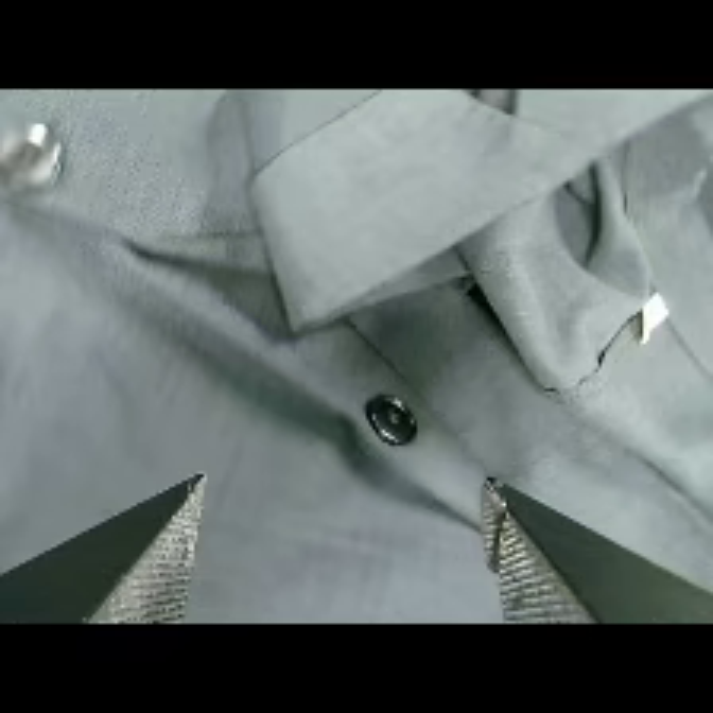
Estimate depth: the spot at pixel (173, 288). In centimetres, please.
Roughly 28 cm.
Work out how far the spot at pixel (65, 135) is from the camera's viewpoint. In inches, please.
The camera is 11 in from the spot at pixel (65, 135).
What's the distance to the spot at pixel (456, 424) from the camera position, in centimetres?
Close to 31 cm.
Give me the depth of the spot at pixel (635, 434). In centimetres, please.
That's 33 cm.
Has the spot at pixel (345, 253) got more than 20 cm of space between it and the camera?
yes
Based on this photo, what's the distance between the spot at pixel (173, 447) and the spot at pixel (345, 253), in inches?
It comes to 4 in.
